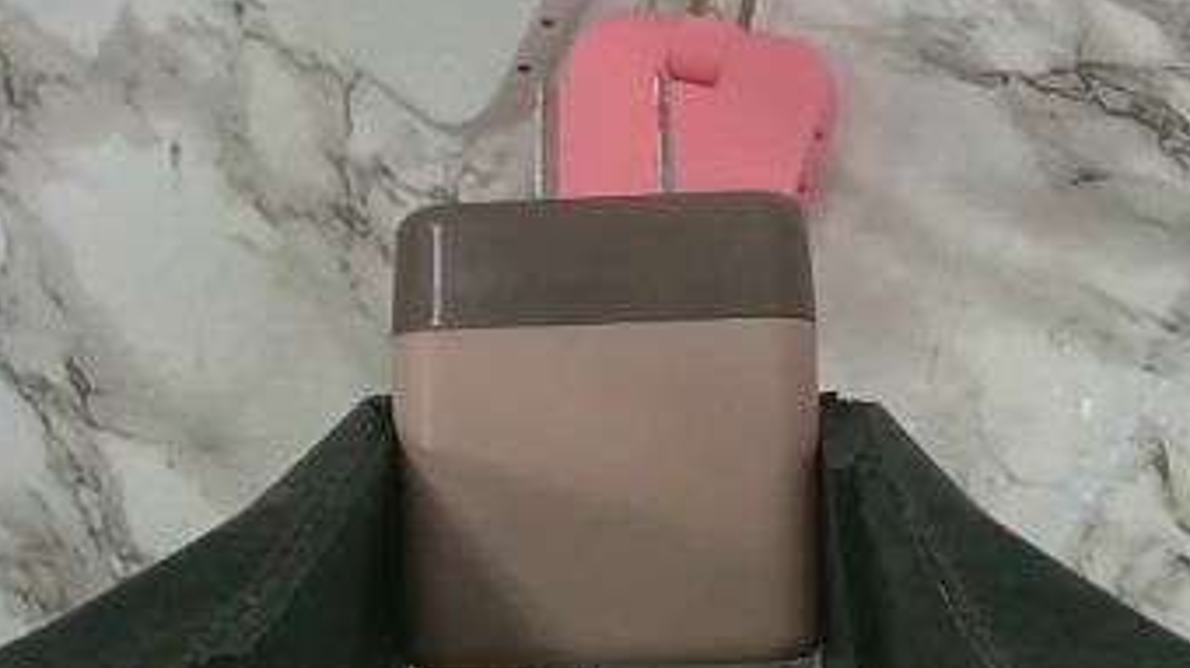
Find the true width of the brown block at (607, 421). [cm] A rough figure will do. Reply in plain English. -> About 4 centimeters across.
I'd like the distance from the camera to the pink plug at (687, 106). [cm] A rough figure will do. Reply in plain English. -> The depth is 32 centimeters.
